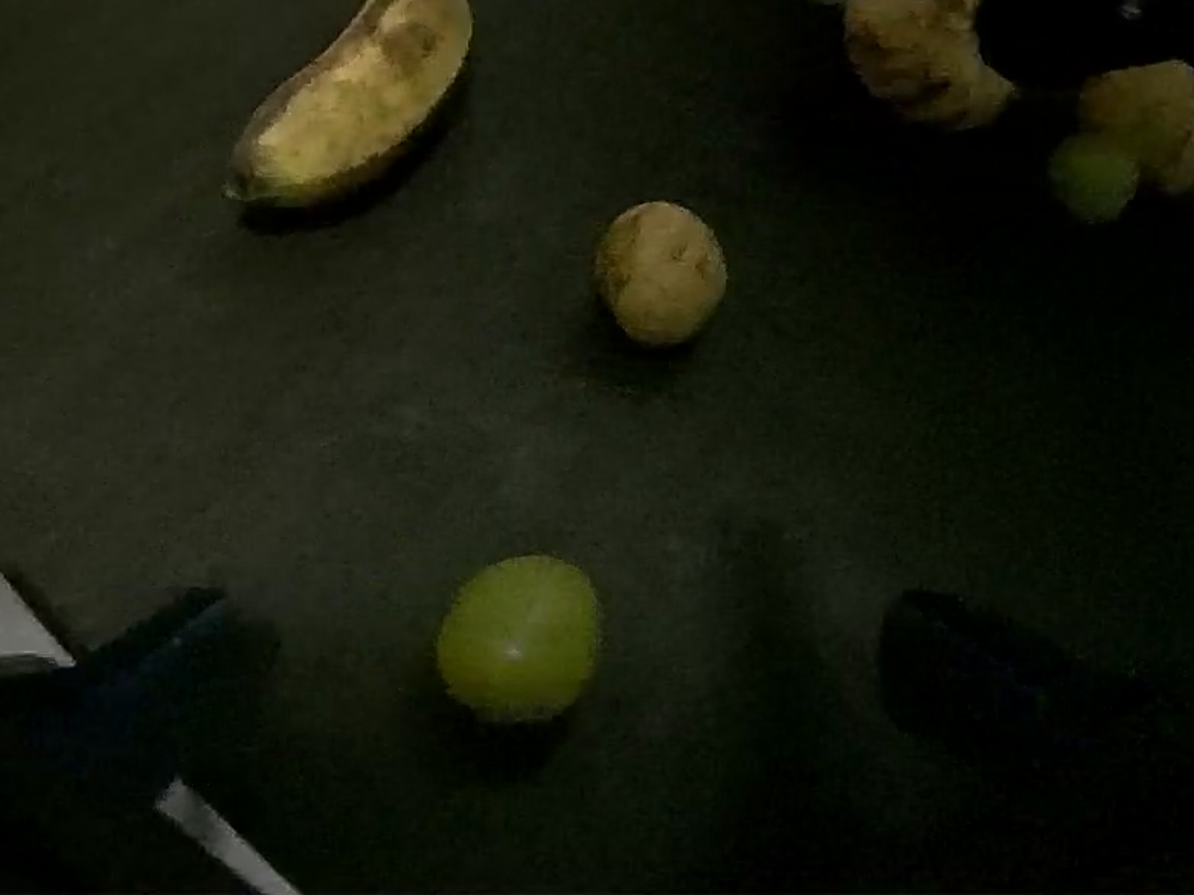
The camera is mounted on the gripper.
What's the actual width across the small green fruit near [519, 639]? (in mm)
25 mm.
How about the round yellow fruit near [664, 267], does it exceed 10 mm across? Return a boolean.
True
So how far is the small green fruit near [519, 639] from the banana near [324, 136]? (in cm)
11.8 cm.
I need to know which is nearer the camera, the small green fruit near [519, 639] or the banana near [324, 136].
The small green fruit.
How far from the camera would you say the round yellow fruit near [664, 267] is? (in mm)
221 mm.
